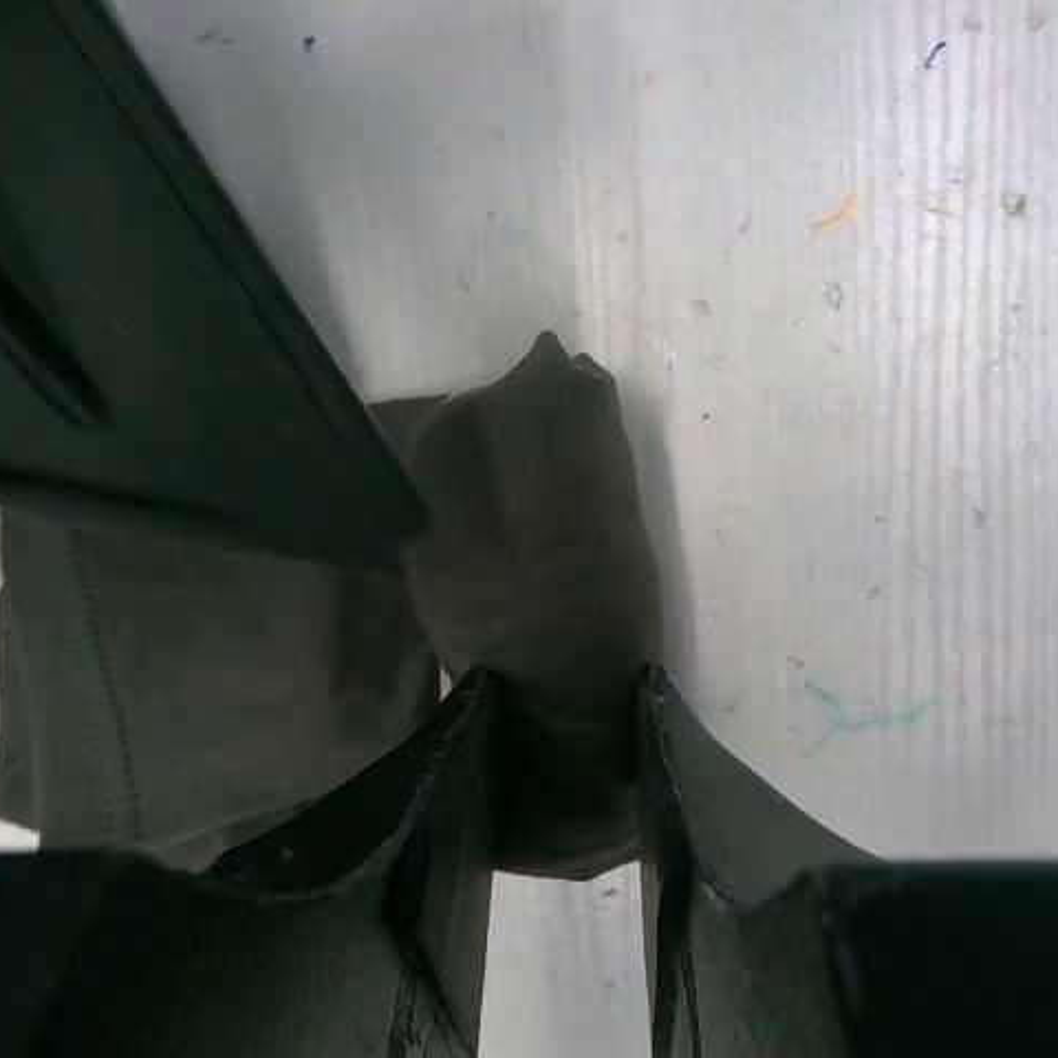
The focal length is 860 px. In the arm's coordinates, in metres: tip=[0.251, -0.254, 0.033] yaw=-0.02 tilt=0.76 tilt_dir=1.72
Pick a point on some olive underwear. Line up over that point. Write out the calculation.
Olive underwear: pixel (534, 530)
Going straight down, the gripper lands at: (577, 677)
Offset right in the image ≈ -0.004 m
Offset up in the image ≈ 0.027 m
Image right, in the arm's axes = (cos(yaw), sin(yaw)) = (cos(-0.02), sin(-0.02)) = (1.000, -0.020)
Image up, in the arm's axes = (-sin(yaw), cos(yaw)) = (0.020, 1.000)
Move = offset right · image right + offset up · image up = -0.004 · (1.000, -0.020) + 0.027 · (0.020, 1.000) = (-0.003, 0.027) m
Goal = tip + move = (0.251, -0.254) + (-0.003, 0.027) = (0.248, -0.227) m
Length of the move = √((-0.003)² + 0.027²) = 0.027 m
Lined up before the move (within 0.02 m)? 0.027 ≥ 0.02, so no
